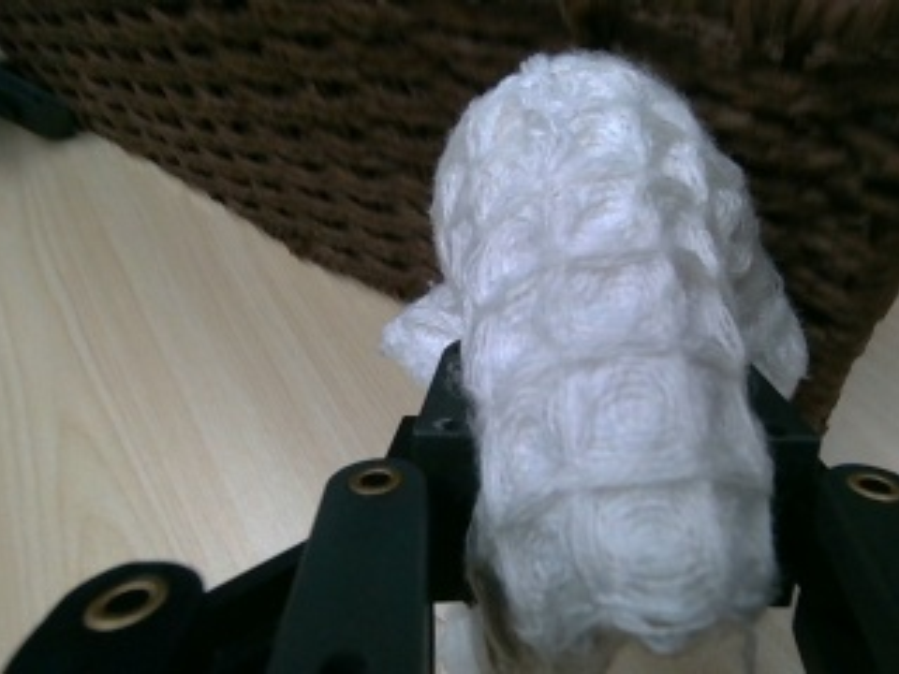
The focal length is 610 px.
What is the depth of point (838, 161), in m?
0.09
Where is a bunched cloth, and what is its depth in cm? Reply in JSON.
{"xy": [608, 422], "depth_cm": 6.1}
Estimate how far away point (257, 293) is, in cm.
22.7
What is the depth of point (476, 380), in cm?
7.3
